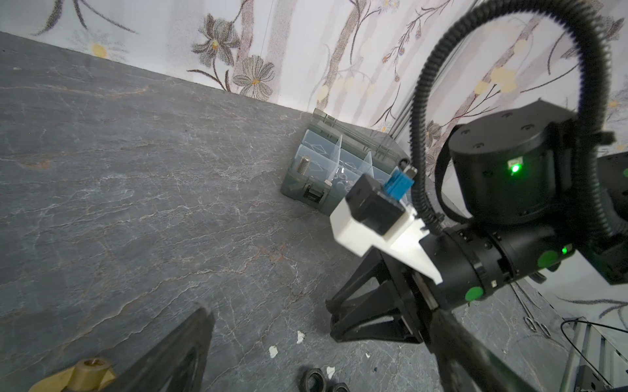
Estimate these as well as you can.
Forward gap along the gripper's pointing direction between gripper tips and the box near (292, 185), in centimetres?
Approximately 23.5 centimetres.
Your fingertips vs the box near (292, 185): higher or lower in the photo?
In the photo, the fingertips appear lower than the box near (292, 185).
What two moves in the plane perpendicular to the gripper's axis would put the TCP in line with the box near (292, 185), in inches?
Go 1.6 inches left and 2.0 inches down.
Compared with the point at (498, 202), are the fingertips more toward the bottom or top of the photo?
The fingertips are nearer the bottom of the photo than the point at (498, 202).
